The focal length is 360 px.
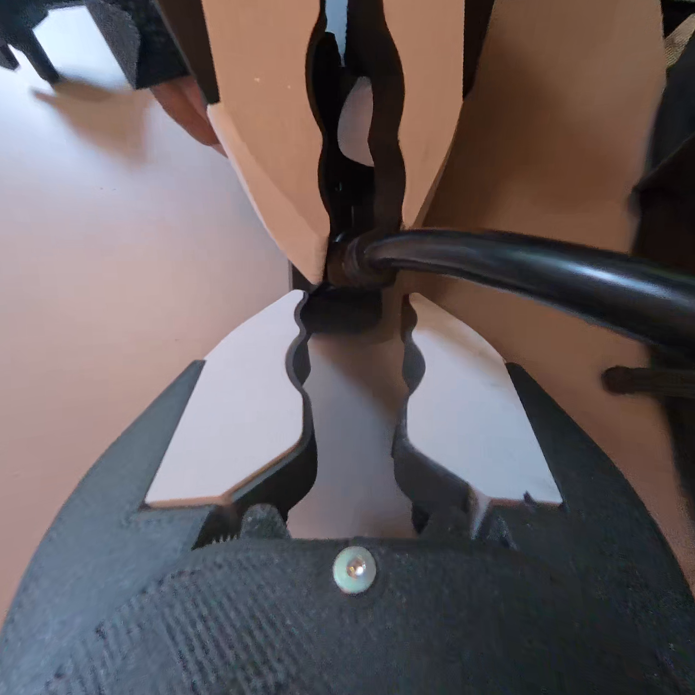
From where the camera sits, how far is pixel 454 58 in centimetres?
9.6

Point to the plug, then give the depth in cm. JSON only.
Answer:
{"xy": [341, 311], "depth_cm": 15.2}

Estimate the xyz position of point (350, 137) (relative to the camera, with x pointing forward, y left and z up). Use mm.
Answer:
(131, -1, 81)

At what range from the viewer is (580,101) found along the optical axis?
0.18 metres

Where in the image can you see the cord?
(579, 279)

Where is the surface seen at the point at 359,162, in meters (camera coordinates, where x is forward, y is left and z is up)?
(0.140, -0.005, 0.076)

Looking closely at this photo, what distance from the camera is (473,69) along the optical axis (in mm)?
99

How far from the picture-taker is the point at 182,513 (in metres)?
0.06

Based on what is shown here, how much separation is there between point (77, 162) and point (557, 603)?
0.23m

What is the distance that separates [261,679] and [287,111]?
0.10m

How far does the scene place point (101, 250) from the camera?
0.561ft

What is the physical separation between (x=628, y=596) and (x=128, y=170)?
0.22 metres

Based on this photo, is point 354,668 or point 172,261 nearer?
point 354,668

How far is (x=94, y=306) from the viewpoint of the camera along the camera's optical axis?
0.17 meters

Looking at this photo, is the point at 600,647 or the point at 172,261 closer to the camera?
the point at 600,647

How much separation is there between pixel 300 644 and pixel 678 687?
0.149 ft

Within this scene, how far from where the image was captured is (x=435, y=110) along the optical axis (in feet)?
0.33

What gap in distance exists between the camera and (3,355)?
16.9 cm
